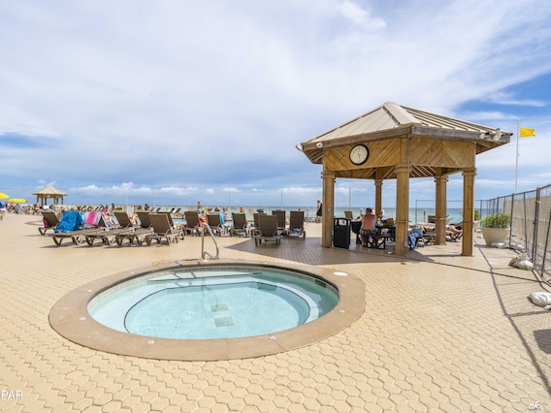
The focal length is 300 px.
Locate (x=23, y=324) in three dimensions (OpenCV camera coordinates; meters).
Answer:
(-3.01, 1.41, 3.42)

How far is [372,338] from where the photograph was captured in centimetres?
331

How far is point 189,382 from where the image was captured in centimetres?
240

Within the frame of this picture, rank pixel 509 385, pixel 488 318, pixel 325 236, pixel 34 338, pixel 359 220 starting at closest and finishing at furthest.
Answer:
pixel 509 385, pixel 34 338, pixel 488 318, pixel 325 236, pixel 359 220

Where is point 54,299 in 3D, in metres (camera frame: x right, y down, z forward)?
(-3.31, 1.39, 4.31)

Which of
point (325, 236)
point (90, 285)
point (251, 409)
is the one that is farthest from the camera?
point (325, 236)

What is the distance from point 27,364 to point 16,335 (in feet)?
2.64

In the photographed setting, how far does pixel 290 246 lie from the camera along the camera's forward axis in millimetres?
10112

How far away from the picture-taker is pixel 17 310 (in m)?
3.84

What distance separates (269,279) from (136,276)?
9.08 ft

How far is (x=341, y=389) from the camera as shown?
2.38 meters

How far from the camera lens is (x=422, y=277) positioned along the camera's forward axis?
610 cm

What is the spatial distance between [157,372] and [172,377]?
6.5 inches

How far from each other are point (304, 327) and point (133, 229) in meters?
9.57

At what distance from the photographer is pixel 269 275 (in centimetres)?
675

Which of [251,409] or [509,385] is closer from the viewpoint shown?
[251,409]

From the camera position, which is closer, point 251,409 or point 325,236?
point 251,409

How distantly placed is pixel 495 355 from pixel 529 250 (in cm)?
871

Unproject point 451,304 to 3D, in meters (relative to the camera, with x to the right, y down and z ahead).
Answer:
(2.58, 1.45, 4.47)

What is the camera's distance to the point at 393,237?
33.2 ft

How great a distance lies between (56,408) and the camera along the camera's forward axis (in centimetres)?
203

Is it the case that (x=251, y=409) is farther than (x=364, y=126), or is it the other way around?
(x=364, y=126)

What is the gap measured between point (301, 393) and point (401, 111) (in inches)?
349
